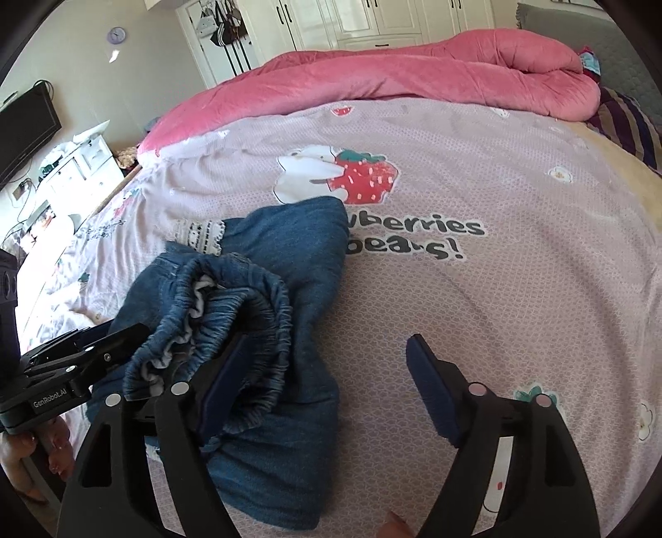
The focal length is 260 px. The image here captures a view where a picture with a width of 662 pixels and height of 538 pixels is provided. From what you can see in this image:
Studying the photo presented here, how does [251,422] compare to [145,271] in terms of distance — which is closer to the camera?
[251,422]

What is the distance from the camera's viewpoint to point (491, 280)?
0.150 m

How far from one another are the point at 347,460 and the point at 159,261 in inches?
7.55

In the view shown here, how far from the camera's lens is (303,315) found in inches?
5.11

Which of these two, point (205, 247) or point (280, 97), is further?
point (280, 97)

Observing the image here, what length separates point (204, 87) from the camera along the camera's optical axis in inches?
91.82

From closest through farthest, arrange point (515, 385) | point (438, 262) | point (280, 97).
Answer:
point (515, 385) < point (438, 262) < point (280, 97)

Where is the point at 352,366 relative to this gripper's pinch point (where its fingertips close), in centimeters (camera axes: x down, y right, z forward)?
(1.8, 1.3, 1.0)

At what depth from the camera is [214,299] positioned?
122 mm

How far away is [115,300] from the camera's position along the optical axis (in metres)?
0.248

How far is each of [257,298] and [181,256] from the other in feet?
0.276

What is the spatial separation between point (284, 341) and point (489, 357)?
0.377ft

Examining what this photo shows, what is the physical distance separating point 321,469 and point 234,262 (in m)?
0.114

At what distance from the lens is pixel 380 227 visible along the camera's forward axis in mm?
206

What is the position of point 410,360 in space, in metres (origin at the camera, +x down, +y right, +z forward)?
(0.039, 0.036, 0.104)

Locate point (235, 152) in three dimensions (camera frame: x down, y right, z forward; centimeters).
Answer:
(-21.8, -16.8, 40.1)

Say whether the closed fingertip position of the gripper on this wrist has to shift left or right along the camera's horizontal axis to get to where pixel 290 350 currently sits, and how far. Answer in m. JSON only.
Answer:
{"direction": "left", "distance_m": 0.019}

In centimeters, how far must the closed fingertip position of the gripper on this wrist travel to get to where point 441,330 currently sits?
6.8

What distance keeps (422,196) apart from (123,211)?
1.986ft

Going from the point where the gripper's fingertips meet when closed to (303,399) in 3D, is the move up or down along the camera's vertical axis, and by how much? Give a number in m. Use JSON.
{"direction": "down", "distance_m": 0.025}

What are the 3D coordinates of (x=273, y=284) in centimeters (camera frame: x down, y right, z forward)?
(0.6, -2.8, 12.7)

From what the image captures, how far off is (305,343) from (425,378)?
6.1 cm

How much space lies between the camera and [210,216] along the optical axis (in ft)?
0.937

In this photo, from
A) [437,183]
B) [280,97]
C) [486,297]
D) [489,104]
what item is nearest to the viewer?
[486,297]

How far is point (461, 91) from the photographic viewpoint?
1.225ft

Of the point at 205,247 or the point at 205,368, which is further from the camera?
the point at 205,247

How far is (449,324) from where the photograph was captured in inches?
5.53
